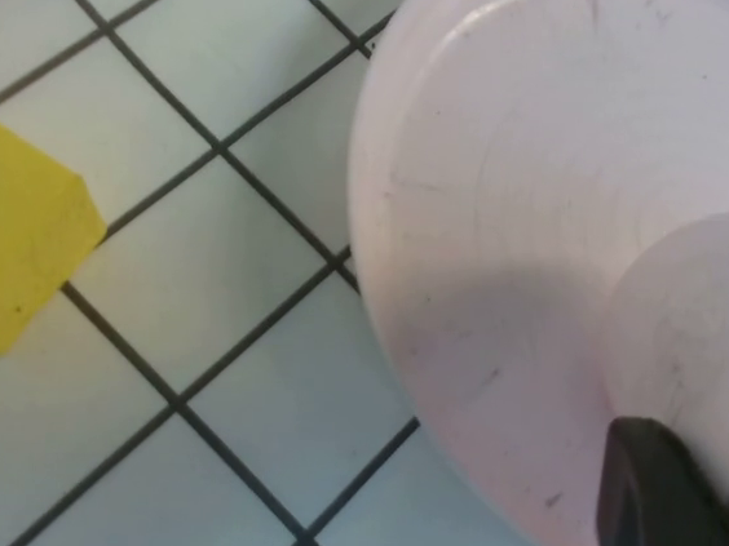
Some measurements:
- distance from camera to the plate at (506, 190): 20 centimetres
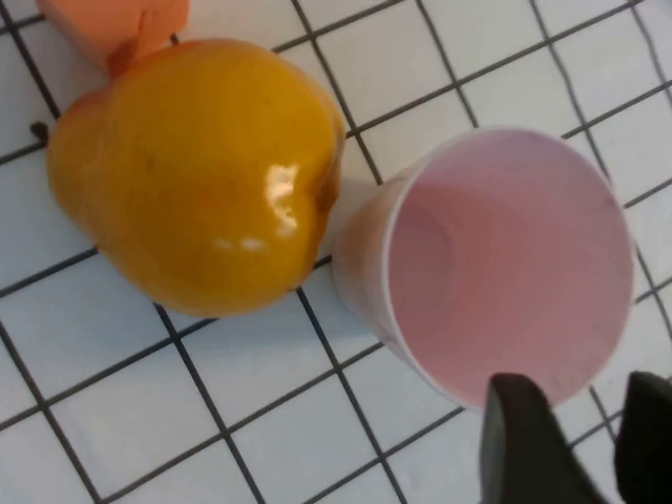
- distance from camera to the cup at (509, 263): 23 centimetres
